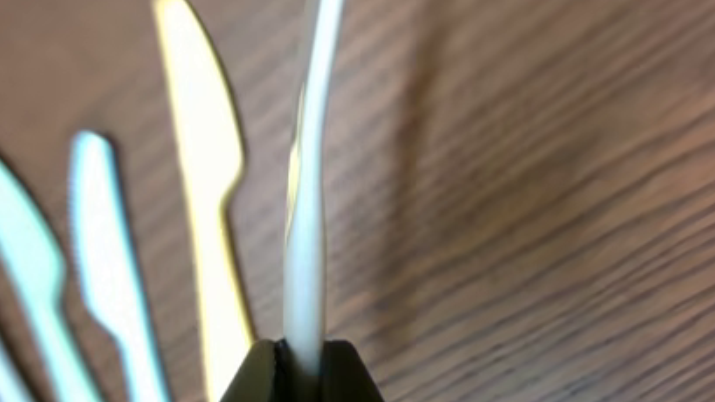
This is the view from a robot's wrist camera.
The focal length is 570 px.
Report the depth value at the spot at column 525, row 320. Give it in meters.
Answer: ~0.214m
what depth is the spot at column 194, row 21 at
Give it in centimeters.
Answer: ~20.5cm
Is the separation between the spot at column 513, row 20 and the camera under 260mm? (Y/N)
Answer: Y
